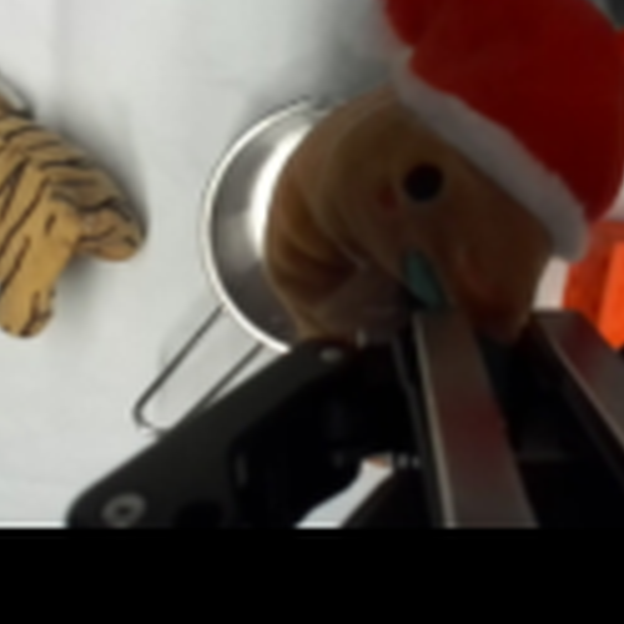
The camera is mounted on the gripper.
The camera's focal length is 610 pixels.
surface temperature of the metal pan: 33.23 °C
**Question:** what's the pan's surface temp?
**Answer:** The pan's surface is at 33.23 °C.

**Question:** Find the distance between the spot at <52, 379> and the camera. No need to be exact.
**Answer:** Looks like 39 centimetres.

**Question:** Estimate the real-world distance between the striped tiger toy at <12, 188> and the small silver pan at <244, 234>. No need to be exact.
**Answer:** About 11 centimetres.

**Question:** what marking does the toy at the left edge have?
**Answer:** Dark stripes on tan

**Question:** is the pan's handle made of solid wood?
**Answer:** No, it's a metal wire loop.

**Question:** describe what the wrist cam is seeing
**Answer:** A black and metal gripper is up close to a brown plush toy in a red and white Santa hat, with a shiny metal pan behind it, a striped toy on the left and something orange on the right, all over a white surface.

